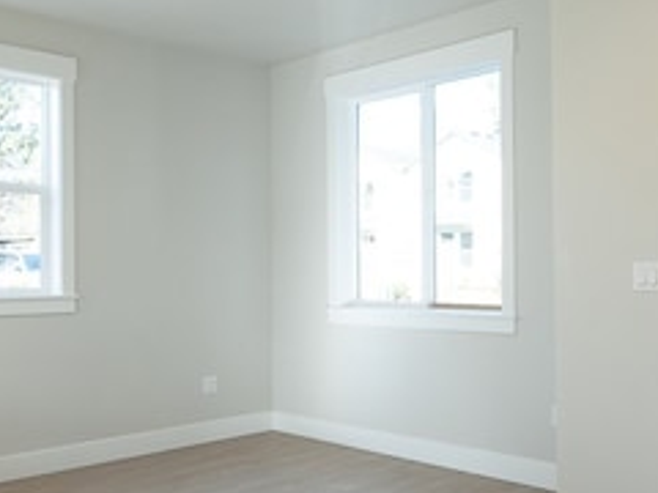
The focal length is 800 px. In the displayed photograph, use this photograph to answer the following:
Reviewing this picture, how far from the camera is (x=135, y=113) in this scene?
5.36 m

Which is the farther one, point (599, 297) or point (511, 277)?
point (511, 277)

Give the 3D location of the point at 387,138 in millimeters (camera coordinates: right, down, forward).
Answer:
(402, -732, 5493)

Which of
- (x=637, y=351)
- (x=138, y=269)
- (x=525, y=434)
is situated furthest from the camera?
(x=138, y=269)

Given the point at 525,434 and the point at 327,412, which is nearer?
the point at 525,434

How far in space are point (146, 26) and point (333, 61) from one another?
52.0 inches

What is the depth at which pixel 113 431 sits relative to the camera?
516cm

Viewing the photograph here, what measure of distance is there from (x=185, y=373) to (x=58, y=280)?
3.67 feet

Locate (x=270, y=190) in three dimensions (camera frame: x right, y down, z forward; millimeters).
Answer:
(-449, -421, 6122)

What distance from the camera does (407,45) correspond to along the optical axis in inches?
205

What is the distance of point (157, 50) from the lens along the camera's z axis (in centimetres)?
549

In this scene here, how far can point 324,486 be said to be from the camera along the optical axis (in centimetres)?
446

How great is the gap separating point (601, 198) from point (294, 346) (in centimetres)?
299

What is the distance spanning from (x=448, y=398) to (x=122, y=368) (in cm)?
212

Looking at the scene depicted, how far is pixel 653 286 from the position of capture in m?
3.32

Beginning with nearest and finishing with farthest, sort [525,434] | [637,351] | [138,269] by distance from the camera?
[637,351] < [525,434] < [138,269]

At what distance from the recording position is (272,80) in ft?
20.2

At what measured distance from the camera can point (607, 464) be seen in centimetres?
344

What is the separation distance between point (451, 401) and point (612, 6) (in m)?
2.49

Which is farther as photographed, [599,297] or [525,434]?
[525,434]

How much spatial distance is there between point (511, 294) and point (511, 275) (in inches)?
4.4

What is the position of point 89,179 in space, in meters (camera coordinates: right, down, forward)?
(-1.53, -0.42, 5.11)

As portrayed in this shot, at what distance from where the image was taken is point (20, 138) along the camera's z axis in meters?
4.91
